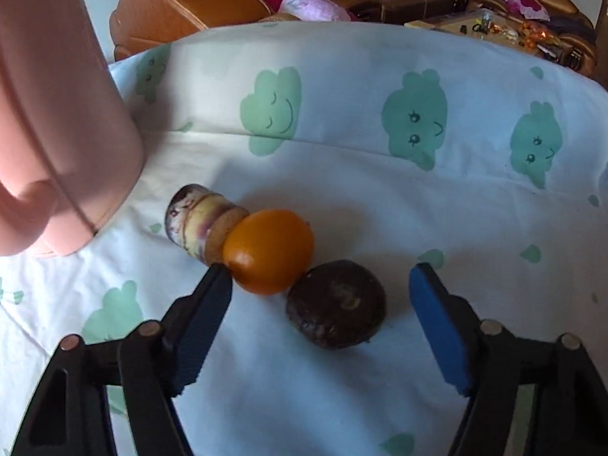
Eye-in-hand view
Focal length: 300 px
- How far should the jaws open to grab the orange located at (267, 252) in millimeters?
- 37 mm
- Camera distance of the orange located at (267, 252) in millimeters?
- 113 mm
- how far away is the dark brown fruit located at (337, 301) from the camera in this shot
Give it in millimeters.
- 105 mm
